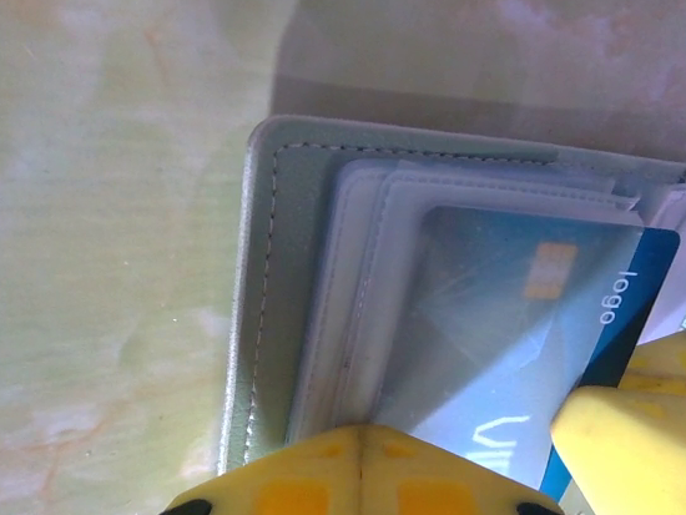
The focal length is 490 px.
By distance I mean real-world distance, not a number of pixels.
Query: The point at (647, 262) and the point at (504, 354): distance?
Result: I'd say 0.032m.
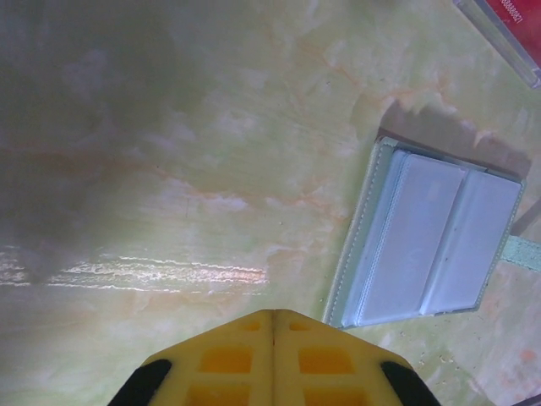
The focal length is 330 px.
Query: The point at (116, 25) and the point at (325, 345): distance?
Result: I'd say 0.105m.
